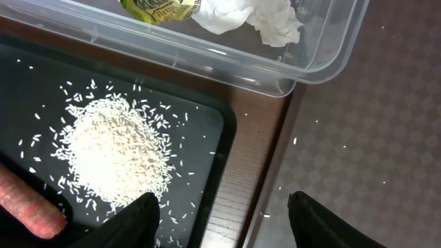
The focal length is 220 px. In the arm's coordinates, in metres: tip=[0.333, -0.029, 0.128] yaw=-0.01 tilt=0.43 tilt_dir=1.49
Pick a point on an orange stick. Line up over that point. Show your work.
Orange stick: at (24, 207)
Spot straight below the gripper: (216, 152)
Gap right in the image: about -0.181 m
Gap up in the image: about -0.050 m
Image right, in the arm's axes = (cos(yaw), sin(yaw)) = (cos(-0.01), sin(-0.01)) = (1.000, -0.010)
Image up, in the arm's axes = (-sin(yaw), cos(yaw)) = (0.010, 1.000)
Move = gap right * image right + gap up * image up = -0.181 * (1.000, -0.010) + (-0.050) * (0.010, 1.000) = (-0.181, -0.048) m
New position = tip + move = (0.333, -0.029) + (-0.181, -0.048) = (0.152, -0.077) m
Distance to move = sqrt((-0.181)^2 + (-0.048)^2) = 0.187 m
Lined up to begin with (within 0.02 m)? 0.187 >= 0.02, so no
